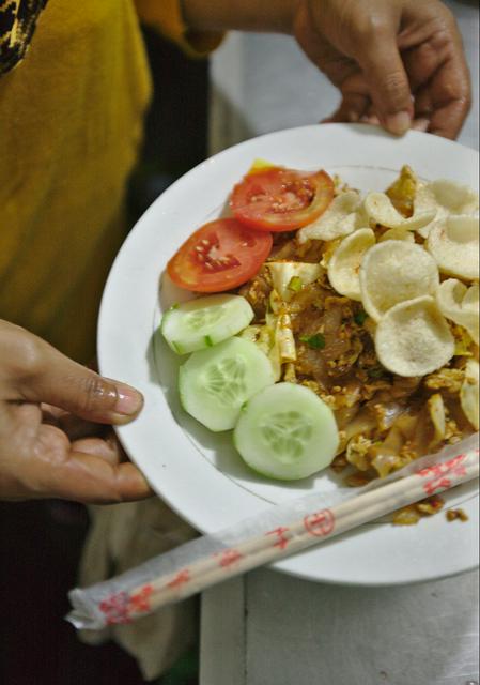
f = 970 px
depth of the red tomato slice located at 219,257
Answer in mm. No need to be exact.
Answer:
521
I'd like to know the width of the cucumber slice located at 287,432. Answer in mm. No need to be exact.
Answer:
48
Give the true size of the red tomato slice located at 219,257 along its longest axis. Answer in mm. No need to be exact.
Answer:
58
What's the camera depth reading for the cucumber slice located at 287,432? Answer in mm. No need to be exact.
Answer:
458
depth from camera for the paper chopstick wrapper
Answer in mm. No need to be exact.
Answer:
434
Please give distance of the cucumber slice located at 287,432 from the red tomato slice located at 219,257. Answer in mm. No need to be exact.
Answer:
113
